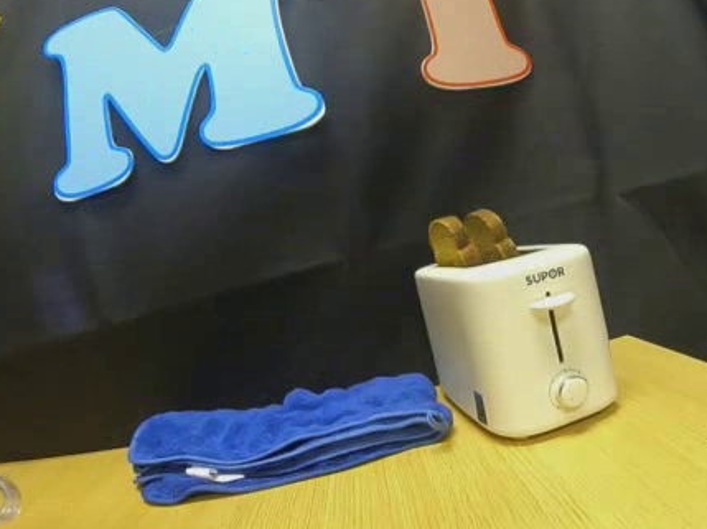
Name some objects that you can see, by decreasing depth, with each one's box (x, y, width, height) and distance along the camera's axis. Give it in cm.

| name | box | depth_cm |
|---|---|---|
| blue towel | [129, 372, 323, 132] | 48.9 |
| white toaster | [415, 244, 201, 193] | 43.1 |

